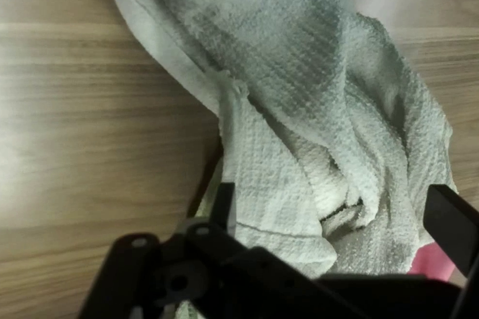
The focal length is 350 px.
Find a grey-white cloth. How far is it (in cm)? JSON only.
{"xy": [287, 68], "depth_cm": 19.6}
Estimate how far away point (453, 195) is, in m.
0.141
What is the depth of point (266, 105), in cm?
19.5
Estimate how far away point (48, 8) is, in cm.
16.6
